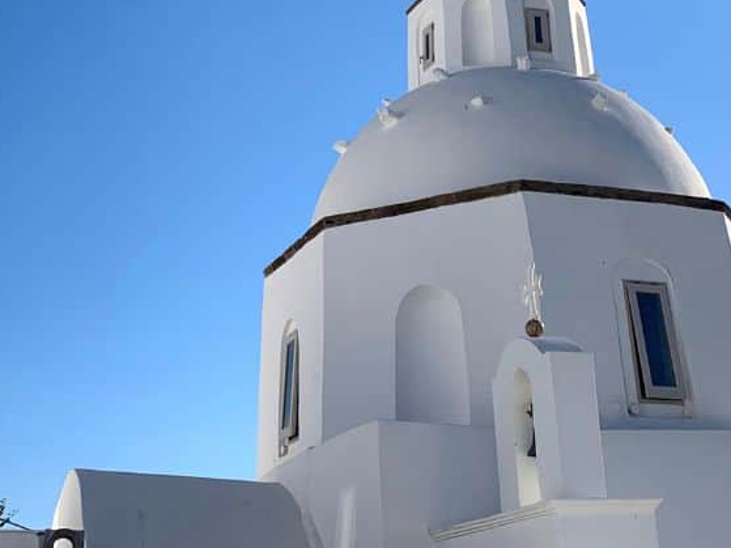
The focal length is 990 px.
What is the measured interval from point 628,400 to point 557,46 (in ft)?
21.6

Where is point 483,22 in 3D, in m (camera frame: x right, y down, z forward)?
(1.81, -3.86, 15.40)

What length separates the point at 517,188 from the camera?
443 inches

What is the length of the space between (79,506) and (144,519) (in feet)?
2.20

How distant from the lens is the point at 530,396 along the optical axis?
9.08 meters

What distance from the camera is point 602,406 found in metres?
10.5

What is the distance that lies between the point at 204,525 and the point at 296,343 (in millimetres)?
2824

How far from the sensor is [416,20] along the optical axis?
16.2m

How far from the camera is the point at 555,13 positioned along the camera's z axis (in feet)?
50.4

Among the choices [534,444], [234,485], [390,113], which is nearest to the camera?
[534,444]

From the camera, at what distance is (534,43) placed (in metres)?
15.1

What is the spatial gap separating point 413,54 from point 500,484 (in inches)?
345

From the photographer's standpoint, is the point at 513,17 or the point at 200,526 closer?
the point at 200,526

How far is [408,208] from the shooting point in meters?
11.7

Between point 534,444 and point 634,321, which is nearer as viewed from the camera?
point 534,444

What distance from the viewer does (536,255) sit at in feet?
35.9

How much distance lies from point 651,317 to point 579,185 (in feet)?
5.59

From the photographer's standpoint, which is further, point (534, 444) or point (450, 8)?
point (450, 8)

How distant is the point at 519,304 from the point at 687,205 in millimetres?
2591

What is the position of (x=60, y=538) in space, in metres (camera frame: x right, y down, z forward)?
(-2.91, 2.53, 9.30)

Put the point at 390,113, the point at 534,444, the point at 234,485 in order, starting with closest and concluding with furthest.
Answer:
1. the point at 534,444
2. the point at 234,485
3. the point at 390,113

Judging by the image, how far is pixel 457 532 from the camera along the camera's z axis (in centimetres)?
890

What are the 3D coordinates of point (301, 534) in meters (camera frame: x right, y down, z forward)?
(-0.69, 2.81, 10.61)
